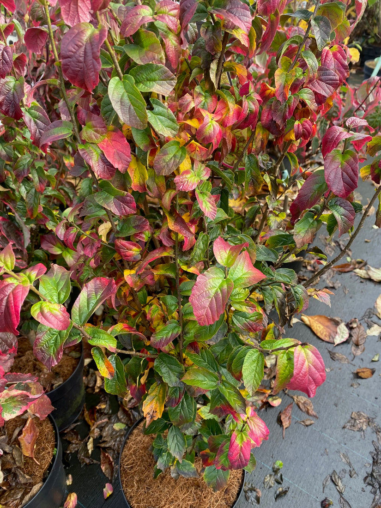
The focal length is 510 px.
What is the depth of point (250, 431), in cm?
86.6
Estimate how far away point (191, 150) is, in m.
0.794
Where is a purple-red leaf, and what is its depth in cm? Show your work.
Position in the image: (82, 55)
Edges: (80, 87), (85, 23)
Apparent size = √((85 − 80)² + (87 − 23)²) = 64 px
Real size ≈ 8.3 cm
Depth = focal length × real size / apparent size = 510 × 8.3 / 64 = 66.1 cm
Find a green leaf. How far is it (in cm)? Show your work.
Position in the image: (128, 101)
Edges: (115, 76), (142, 130)
Apparent size = √((142 − 115)² + (130 − 76)²) = 60 px
Real size ≈ 8.2 cm
Depth = focal length × real size / apparent size = 510 × 8.2 / 60 = 69.7 cm
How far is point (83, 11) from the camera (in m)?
0.647
